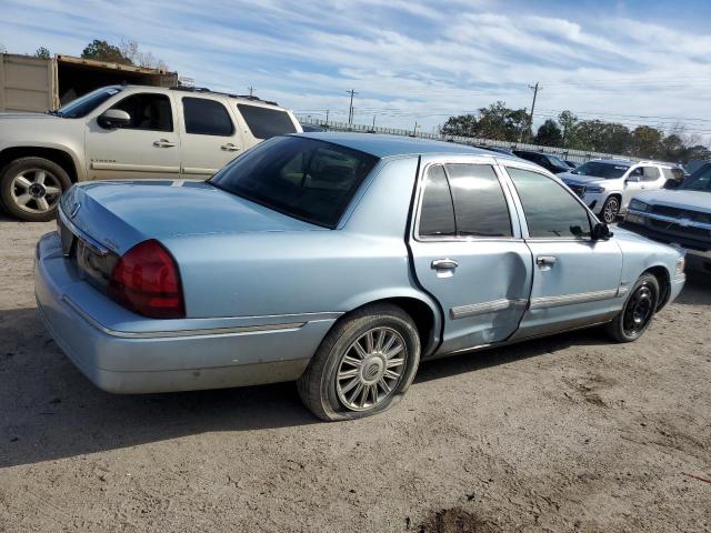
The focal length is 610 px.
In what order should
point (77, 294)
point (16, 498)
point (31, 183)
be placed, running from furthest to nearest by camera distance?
1. point (31, 183)
2. point (77, 294)
3. point (16, 498)

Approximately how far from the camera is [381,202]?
11.2 feet

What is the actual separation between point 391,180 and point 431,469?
158 cm

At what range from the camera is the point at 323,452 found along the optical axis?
3.13 metres

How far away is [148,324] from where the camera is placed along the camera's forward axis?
2.69 m

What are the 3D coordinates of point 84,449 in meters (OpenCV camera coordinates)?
(-1.29, 0.87, 2.92)

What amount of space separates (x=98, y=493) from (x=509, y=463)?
2.03 meters

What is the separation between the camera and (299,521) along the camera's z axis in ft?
8.51

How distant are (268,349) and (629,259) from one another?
11.0ft

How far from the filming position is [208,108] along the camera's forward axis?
27.2 ft

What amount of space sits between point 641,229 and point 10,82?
39.9 feet

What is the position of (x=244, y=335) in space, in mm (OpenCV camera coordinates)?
(-522, 328, 2891)

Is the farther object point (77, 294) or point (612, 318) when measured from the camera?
point (612, 318)

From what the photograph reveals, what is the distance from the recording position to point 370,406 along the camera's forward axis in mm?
3533

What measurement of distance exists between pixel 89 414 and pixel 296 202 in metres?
1.59

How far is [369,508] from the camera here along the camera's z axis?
9.01ft

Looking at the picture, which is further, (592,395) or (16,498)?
(592,395)

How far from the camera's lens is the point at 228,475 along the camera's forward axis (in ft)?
9.31

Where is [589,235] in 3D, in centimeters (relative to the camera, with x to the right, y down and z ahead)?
(178, -23, 466)

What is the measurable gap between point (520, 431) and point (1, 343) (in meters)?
3.28

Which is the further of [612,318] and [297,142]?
[612,318]

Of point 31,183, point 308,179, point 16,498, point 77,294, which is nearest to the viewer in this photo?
point 16,498

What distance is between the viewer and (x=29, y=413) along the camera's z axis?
3.15m
